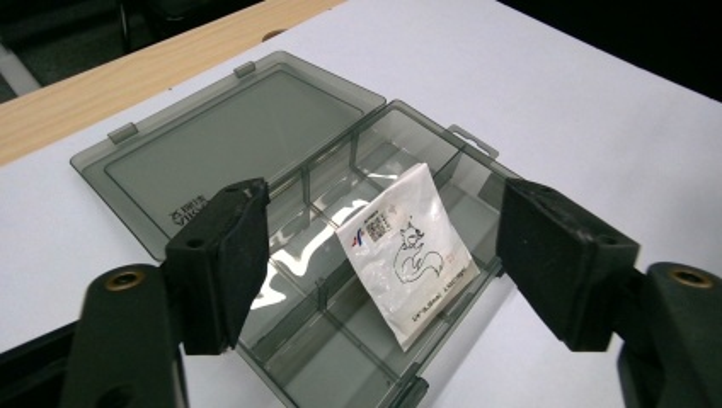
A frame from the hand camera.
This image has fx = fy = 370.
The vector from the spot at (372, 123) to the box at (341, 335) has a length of 16 cm.
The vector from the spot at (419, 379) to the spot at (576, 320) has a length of 12 cm.
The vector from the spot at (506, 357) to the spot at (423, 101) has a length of 23 cm.
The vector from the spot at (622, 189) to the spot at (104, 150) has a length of 41 cm.
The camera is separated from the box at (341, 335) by 22 cm.
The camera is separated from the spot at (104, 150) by 27 cm.
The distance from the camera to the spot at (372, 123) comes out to 28 cm.
